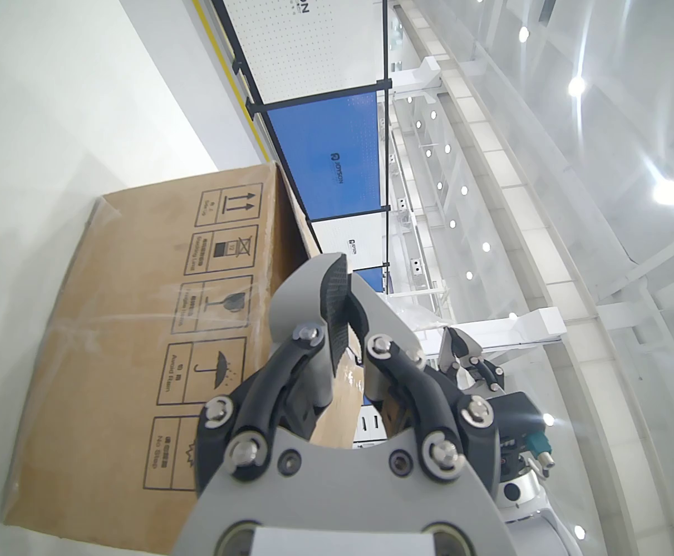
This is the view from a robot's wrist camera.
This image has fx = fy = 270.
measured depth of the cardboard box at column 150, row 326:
0.159 metres
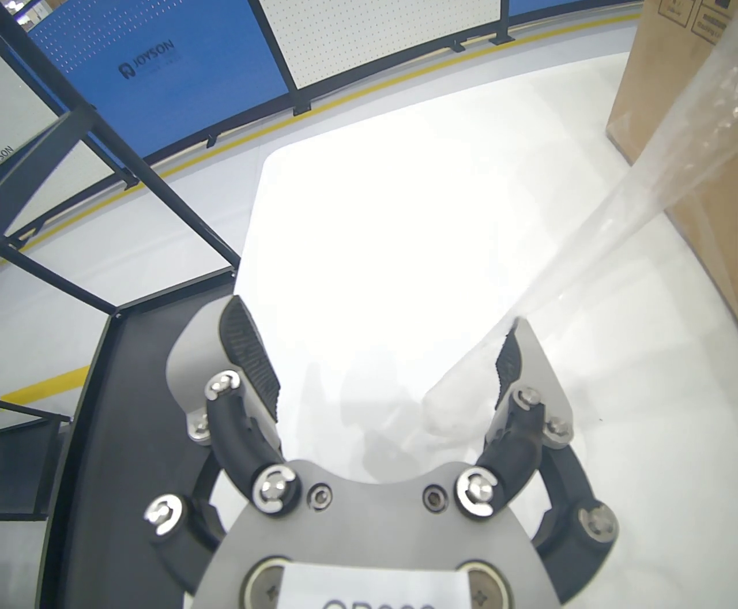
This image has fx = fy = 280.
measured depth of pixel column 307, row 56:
1.673 metres
